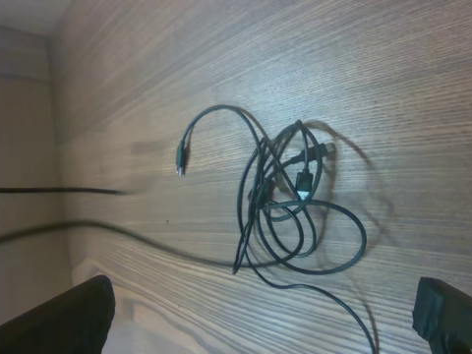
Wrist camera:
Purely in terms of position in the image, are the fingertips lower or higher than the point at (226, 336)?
The fingertips are higher in the image.
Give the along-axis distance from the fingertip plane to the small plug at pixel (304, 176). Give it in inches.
Estimated 8.3 inches.
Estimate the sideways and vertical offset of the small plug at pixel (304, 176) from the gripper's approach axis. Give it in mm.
Shift 33 millimeters to the right and 58 millimeters down.
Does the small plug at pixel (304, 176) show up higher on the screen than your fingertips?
Yes.
